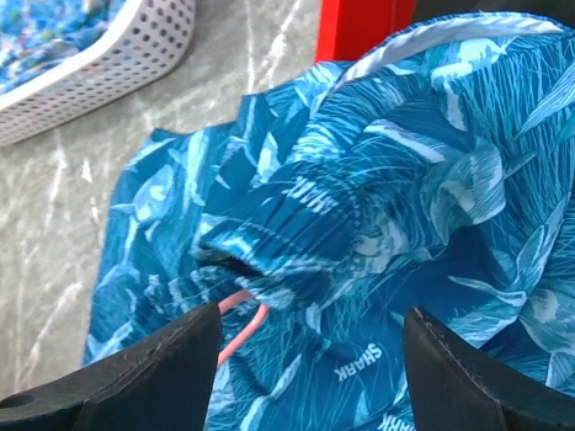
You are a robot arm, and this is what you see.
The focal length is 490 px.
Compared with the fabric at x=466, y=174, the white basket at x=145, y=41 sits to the left in the photo.
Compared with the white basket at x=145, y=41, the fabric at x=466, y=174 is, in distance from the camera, closer.
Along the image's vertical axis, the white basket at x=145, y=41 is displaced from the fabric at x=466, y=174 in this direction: up.
